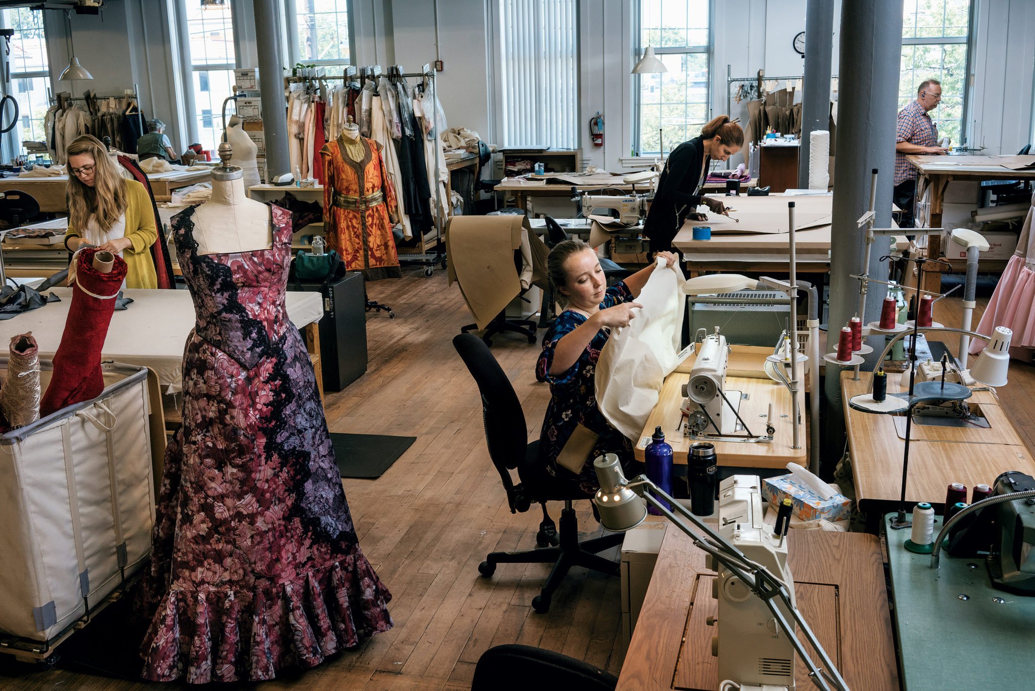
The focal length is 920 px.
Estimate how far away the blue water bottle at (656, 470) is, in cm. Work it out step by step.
Edges: (658, 426), (658, 515)
Real size ≈ 24.0 cm
Size in pixels = 515 - 426 = 89 px
Depth = focal length · real size / size in pixels = 920 · 24.0 / 89 = 248.1 cm
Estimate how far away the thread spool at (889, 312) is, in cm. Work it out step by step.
Edges: (891, 296), (886, 329)
Real size ≈ 10.2 cm
Size in pixels = √((891 - 886)² + (329 - 296)²) = 33 px
Depth = focal length · real size / size in pixels = 920 · 10.2 / 33 = 284.4 cm
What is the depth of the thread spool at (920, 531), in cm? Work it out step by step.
Edges: (920, 502), (918, 553)
Real size ≈ 10.7 cm
Size in pixels = √((920 - 918)² + (553 - 502)²) = 51 px
Depth = focal length · real size / size in pixels = 920 · 10.7 / 51 = 193.0 cm
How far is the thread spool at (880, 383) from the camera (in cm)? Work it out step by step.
Edges: (880, 368), (878, 402)
Real size ≈ 10.3 cm
Size in pixels = √((880 - 878)² + (402 - 368)²) = 34 px
Depth = focal length · real size / size in pixels = 920 · 10.3 / 34 = 278.7 cm
